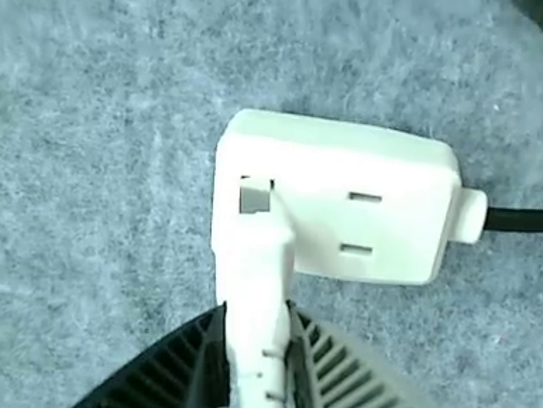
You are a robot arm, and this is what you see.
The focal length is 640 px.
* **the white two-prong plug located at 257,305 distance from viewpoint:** 4.8 in.
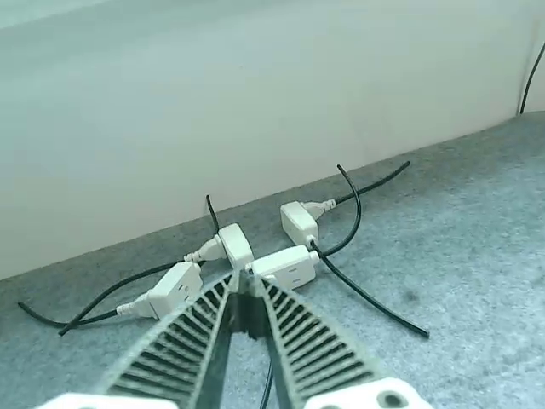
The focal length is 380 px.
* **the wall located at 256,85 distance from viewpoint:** 16.1 in.
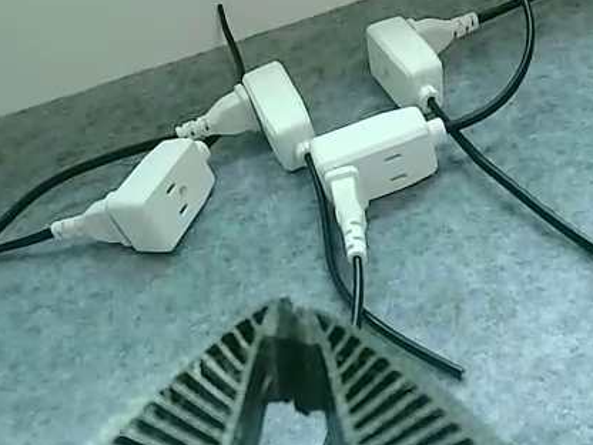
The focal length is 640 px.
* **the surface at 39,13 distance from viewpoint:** 19.6 in.
